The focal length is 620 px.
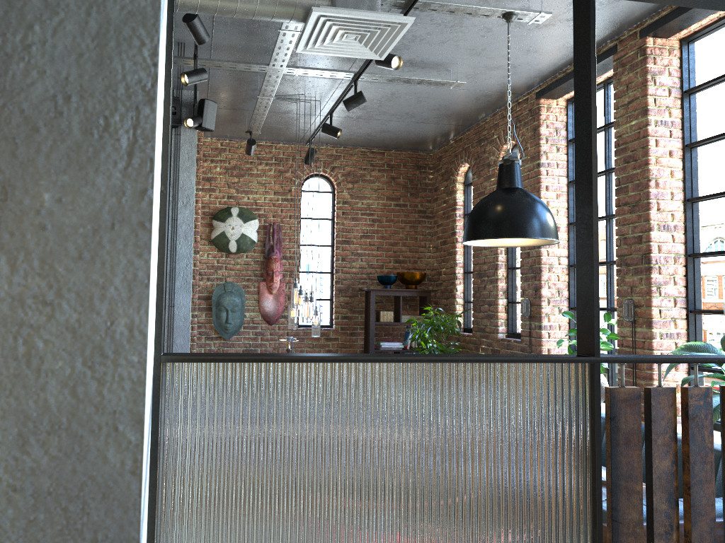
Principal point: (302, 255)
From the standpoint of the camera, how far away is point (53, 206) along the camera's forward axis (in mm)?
788

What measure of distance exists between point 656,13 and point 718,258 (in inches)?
60.2

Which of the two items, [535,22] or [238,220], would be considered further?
[238,220]

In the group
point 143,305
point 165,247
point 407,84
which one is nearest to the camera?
point 143,305

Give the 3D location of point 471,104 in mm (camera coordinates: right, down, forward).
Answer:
(1521, -1368, 5665)

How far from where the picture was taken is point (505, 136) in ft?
18.4

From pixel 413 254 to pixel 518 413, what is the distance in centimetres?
631

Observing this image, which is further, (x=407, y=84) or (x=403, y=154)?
(x=403, y=154)

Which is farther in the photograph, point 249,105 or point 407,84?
point 249,105

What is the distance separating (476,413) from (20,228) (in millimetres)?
739

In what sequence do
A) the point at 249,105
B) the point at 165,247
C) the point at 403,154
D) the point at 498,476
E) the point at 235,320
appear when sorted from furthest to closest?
the point at 403,154 > the point at 235,320 > the point at 249,105 > the point at 498,476 > the point at 165,247

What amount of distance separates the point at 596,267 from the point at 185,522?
0.78 meters

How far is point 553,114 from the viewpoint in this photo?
512 cm

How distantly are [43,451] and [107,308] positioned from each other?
7.4 inches

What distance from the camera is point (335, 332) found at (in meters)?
7.03

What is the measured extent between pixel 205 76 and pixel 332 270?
3437 mm

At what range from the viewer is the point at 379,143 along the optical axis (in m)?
7.08

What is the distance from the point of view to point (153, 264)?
84 centimetres

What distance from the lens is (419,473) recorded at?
0.99 m

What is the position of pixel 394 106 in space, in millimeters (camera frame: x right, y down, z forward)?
(832, -1374, 5745)

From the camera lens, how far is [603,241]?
4.68m

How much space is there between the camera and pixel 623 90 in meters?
4.08

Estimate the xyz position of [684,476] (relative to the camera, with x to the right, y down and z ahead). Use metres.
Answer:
(0.66, 0.38, 1.08)
